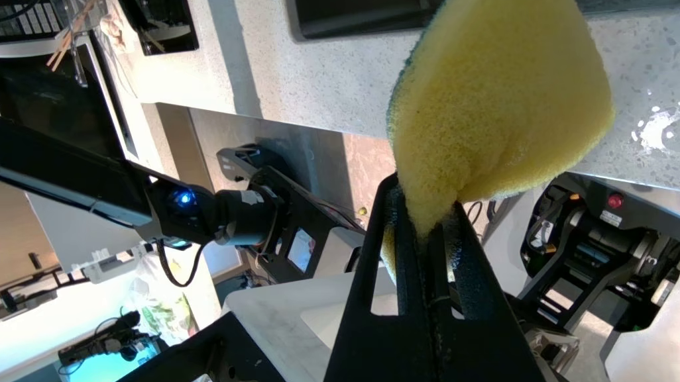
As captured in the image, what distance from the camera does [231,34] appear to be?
2.036ft

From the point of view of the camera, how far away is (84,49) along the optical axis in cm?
121.7

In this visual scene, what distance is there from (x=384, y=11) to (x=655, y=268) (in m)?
0.873

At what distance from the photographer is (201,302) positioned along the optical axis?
1.526 metres

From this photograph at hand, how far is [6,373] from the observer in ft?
9.787

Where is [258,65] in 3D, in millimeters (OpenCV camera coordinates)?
(-109, -169, 590)

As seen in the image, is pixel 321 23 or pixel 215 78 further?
pixel 215 78

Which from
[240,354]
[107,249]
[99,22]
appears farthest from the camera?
[107,249]

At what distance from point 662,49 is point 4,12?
1.388 m

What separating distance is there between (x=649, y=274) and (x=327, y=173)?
1.542 metres

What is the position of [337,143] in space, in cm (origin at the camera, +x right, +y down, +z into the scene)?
(-1.1, -22.7, 208.6)

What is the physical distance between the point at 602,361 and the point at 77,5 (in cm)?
155.1

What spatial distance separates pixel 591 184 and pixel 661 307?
304 mm

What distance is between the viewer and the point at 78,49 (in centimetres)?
120.1

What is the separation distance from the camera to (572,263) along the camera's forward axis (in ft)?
3.089

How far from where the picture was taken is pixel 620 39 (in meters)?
0.235

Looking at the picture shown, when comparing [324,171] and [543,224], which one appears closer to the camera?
[543,224]

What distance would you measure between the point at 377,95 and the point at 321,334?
0.753ft

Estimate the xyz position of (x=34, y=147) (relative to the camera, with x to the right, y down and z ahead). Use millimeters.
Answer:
(-316, -44, 467)

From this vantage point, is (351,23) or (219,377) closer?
(219,377)

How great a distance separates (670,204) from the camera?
2.515 feet

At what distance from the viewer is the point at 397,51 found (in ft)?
1.254

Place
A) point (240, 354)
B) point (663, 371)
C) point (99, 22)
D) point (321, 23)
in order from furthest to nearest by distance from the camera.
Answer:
point (99, 22) → point (663, 371) → point (321, 23) → point (240, 354)
